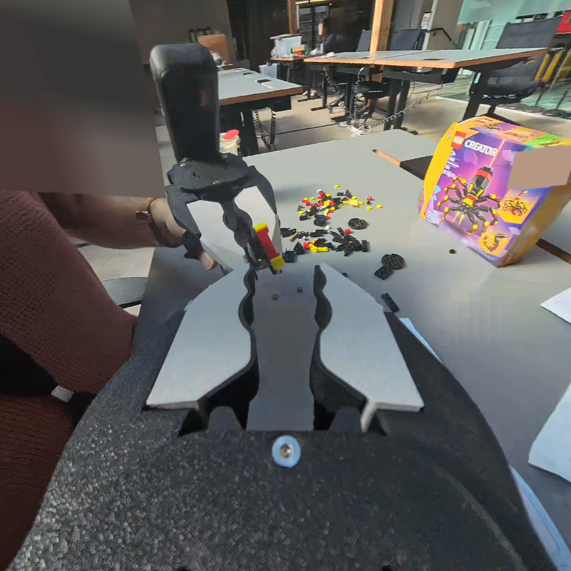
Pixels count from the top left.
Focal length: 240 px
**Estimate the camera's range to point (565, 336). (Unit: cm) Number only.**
25

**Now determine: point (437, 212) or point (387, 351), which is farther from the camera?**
point (437, 212)

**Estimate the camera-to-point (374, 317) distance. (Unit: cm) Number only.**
9

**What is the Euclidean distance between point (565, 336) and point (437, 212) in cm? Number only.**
23

